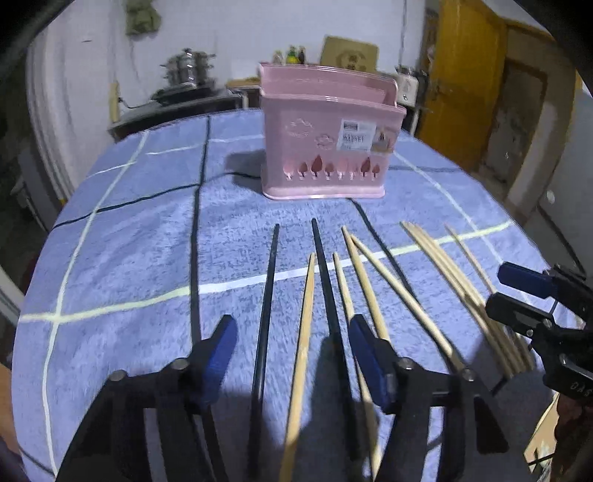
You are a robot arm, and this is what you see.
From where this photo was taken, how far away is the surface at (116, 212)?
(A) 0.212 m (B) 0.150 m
(A) 0.212 m
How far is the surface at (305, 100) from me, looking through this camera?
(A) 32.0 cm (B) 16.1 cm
(B) 16.1 cm
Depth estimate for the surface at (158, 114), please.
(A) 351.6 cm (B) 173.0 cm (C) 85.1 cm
(C) 85.1 cm
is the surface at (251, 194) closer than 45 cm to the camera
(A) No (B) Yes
(B) Yes
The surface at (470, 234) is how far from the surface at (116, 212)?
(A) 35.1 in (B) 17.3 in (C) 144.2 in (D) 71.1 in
(B) 17.3 in
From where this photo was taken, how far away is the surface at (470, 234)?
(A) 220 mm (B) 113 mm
(A) 220 mm
